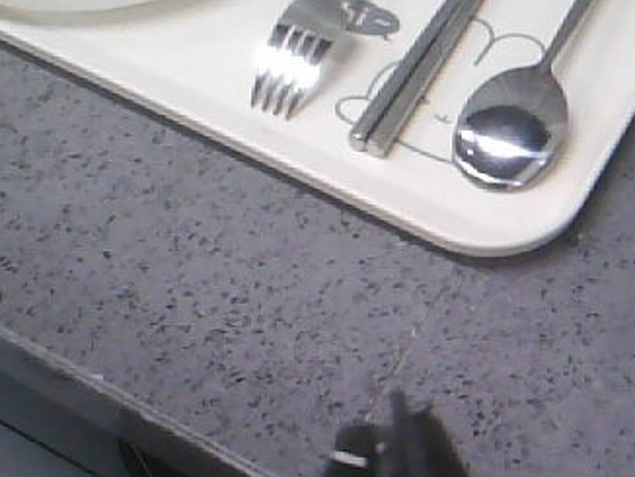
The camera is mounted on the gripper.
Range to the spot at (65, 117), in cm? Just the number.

35.5

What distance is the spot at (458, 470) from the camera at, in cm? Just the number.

9.9

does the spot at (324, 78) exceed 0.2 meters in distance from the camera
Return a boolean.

True

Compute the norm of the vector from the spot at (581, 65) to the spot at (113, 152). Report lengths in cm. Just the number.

17.4

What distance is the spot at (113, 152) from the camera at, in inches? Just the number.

13.5

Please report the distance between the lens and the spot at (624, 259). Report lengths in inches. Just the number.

12.0

